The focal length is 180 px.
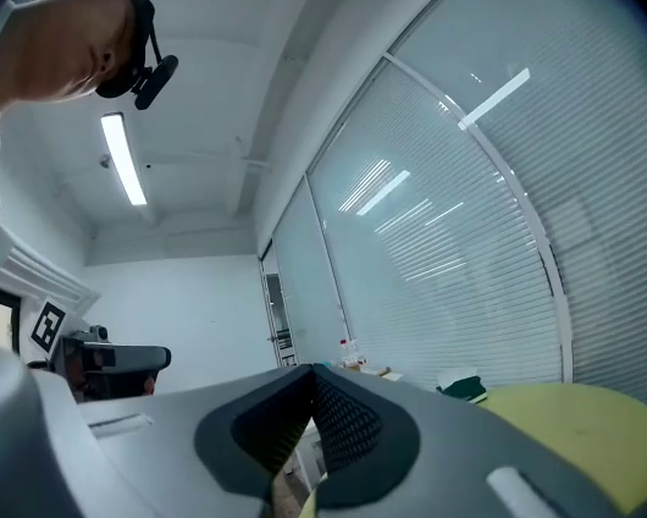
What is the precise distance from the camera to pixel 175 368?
5.921 feet

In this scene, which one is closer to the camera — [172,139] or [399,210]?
[399,210]

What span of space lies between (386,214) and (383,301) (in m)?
0.448

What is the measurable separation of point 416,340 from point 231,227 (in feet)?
10.526

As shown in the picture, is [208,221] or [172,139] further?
[208,221]

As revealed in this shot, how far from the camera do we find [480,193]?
526 millimetres

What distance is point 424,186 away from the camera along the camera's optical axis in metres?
0.715

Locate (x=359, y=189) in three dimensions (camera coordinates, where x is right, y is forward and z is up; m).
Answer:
(0.212, 1.046, 0.408)

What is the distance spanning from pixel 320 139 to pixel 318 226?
2.291ft

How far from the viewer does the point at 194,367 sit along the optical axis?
1.937 meters

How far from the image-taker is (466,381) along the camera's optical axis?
440 mm

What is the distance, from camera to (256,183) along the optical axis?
2841mm

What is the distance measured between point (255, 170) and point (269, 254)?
1.278 m

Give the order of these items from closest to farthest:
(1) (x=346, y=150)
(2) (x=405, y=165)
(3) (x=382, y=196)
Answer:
(2) (x=405, y=165) < (3) (x=382, y=196) < (1) (x=346, y=150)

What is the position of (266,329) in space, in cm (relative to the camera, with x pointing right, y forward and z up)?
(-87.0, 260.3, -107.2)

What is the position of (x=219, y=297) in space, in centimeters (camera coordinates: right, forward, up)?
(-157.1, 247.9, -56.4)

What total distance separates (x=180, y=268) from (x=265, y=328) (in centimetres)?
162.8

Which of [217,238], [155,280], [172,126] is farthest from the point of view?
[217,238]

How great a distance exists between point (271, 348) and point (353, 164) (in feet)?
8.538

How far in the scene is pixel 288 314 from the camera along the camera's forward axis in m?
1.992

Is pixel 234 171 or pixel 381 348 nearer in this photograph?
pixel 381 348

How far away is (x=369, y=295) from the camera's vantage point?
3.321ft

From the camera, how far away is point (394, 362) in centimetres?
84.7
